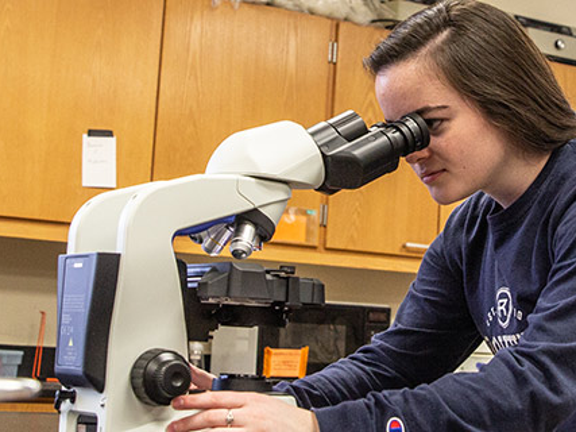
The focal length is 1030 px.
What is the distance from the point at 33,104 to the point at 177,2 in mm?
528

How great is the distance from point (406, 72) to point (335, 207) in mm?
2172

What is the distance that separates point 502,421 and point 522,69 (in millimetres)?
447

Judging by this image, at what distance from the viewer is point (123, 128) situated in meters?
3.10

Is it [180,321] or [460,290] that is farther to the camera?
[460,290]

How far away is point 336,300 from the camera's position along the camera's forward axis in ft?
12.5

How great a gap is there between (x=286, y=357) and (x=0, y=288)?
0.93 m

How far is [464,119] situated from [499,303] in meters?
0.23

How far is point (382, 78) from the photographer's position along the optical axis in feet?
4.01

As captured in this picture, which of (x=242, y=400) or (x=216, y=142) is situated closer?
(x=242, y=400)

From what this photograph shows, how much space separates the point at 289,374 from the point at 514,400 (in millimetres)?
2290

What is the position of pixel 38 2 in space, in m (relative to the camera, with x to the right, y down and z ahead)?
(-0.70, -0.60, 3.02)

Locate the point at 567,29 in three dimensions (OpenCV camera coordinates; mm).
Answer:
(1047, -705, 3788)

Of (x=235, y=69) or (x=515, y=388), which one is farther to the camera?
(x=235, y=69)

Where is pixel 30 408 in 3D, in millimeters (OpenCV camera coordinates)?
(-659, 497, 2768)

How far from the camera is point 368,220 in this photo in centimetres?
341

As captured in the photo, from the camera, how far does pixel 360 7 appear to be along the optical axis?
11.4 feet

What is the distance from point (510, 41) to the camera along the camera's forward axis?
46.8 inches

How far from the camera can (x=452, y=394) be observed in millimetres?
931

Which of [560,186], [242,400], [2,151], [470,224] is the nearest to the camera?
[242,400]

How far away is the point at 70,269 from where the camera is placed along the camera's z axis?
986 mm

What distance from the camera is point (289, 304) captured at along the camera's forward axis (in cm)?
102

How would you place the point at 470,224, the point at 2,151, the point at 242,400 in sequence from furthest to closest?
1. the point at 2,151
2. the point at 470,224
3. the point at 242,400
